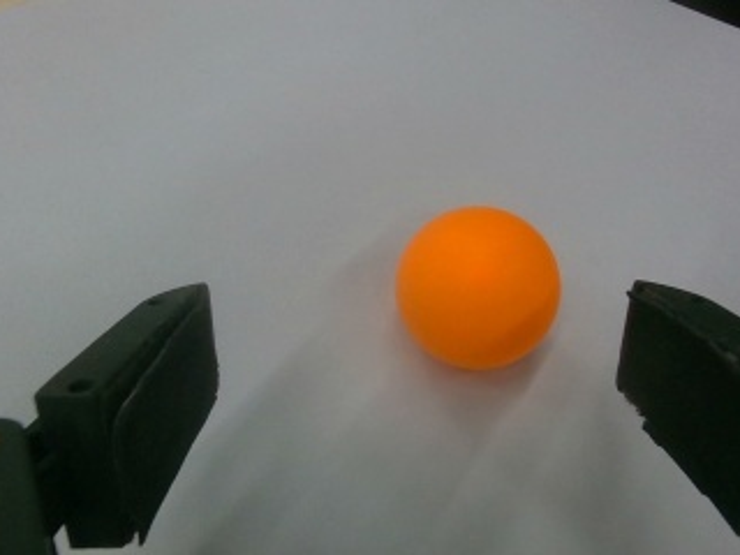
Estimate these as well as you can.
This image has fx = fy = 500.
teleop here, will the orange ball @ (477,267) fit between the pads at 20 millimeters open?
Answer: No.
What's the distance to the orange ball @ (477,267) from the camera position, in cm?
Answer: Somewhere near 10.8 centimeters.
